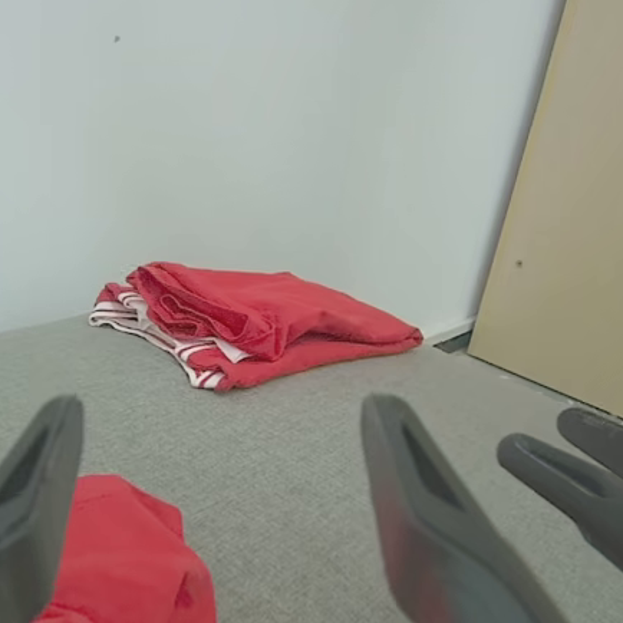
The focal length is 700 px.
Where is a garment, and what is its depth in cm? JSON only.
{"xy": [253, 326], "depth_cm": 46.6}
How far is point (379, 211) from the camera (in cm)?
104.0
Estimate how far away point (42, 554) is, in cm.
8.8
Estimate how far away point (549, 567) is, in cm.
34.2
